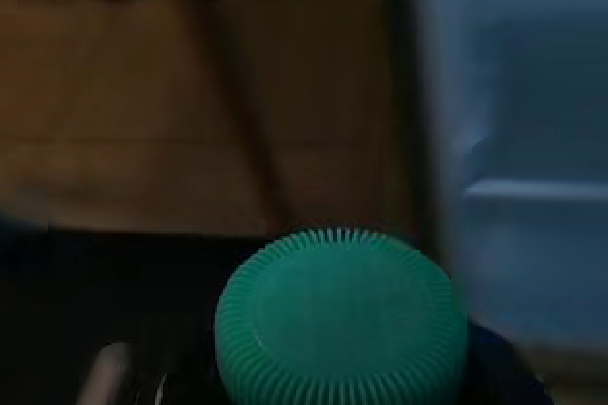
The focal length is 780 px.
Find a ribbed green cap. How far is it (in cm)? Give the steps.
Position in the image: (339, 326)
Opposite edges: (217, 359), (463, 359)
Apparent size = 463 - 217 = 246 px
Real size ≈ 2.6 cm
Depth = focal length × real size / apparent size = 780 × 2.6 / 246 = 8.2 cm
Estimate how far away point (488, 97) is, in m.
0.489
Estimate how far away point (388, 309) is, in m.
0.083
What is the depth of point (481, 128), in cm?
50.7
